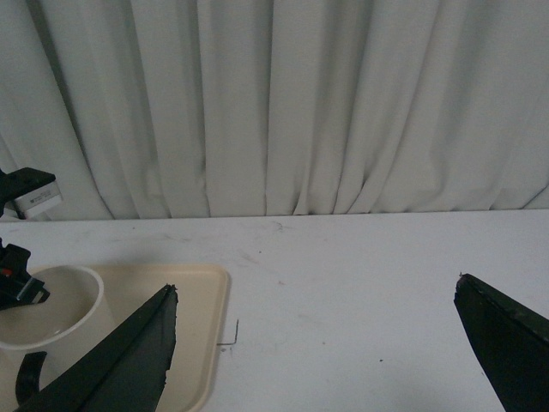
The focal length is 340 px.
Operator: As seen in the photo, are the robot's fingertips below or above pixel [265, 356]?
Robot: Above.
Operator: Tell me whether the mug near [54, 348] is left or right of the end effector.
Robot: Left.
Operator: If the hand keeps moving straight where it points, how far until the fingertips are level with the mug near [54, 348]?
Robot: 4.0 inches.
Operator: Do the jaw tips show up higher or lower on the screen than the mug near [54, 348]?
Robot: Higher.
